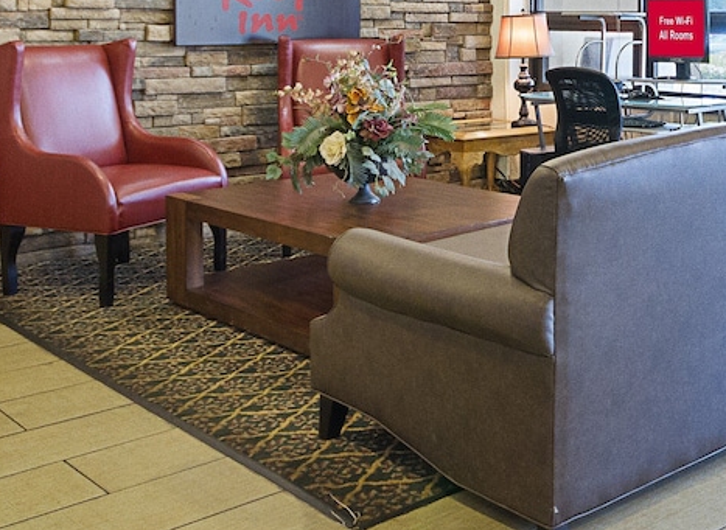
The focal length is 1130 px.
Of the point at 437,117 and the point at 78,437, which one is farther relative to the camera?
the point at 437,117

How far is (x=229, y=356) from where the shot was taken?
386 cm

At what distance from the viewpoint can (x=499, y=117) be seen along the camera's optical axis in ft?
22.9

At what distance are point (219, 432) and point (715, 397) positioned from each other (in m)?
1.33

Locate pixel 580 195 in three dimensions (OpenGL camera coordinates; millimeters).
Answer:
(449, 146, -2334)

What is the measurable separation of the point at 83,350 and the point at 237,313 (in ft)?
1.82

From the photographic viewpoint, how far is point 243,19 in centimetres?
573

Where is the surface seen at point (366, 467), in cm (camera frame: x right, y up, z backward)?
(1, -51, -295)

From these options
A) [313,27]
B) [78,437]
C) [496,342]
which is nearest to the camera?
[496,342]

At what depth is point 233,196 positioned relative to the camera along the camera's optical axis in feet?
14.1

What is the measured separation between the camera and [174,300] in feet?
14.7

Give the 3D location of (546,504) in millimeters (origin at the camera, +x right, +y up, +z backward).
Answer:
(389, -504, -2471)

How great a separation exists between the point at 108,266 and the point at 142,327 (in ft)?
1.23

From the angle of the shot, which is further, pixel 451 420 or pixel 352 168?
pixel 352 168

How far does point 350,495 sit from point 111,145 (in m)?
2.78

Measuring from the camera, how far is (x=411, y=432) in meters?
2.79

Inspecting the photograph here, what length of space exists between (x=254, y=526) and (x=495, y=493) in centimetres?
55

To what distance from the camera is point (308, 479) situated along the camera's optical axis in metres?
2.89

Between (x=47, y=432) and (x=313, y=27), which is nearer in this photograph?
(x=47, y=432)

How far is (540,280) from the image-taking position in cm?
236

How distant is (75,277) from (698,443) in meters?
3.07

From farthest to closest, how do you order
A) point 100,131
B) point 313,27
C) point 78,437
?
point 313,27 → point 100,131 → point 78,437

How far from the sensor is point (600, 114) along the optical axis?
5283 millimetres
